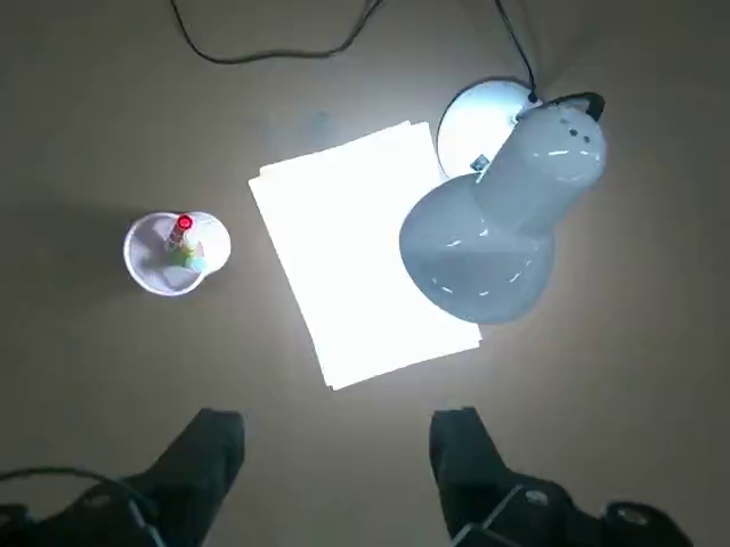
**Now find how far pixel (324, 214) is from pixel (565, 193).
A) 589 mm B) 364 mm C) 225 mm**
B

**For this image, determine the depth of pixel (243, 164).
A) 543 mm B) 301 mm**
A

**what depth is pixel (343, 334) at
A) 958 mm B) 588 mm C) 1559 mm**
B

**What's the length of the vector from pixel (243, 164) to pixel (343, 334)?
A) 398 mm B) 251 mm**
B

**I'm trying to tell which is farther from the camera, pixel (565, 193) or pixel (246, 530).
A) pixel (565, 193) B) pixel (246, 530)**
B

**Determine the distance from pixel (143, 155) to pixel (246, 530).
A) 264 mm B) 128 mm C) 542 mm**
C

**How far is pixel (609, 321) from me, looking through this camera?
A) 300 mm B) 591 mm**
B

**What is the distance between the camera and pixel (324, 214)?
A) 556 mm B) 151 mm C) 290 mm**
A

